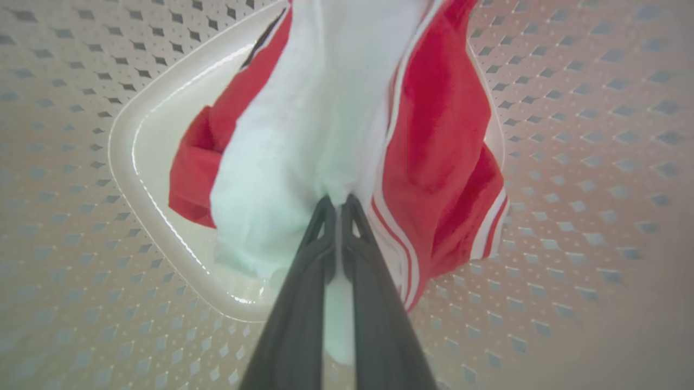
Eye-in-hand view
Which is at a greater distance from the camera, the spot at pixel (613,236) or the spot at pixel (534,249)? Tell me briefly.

Farther: the spot at pixel (534,249)

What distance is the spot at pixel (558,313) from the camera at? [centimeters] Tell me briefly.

I'd say 12.4 centimeters.

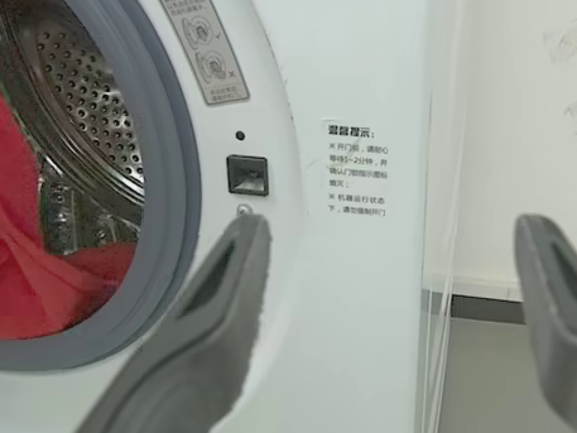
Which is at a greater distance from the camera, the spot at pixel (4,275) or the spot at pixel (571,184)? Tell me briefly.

Farther: the spot at pixel (571,184)

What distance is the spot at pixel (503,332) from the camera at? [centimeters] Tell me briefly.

I'd say 98.6 centimeters.

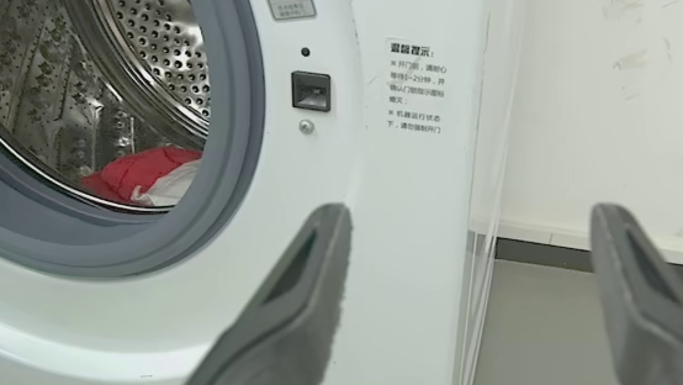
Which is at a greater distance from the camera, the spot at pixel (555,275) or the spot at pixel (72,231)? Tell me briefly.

Farther: the spot at pixel (555,275)

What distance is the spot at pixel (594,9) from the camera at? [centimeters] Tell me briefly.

I'd say 81.9 centimeters.

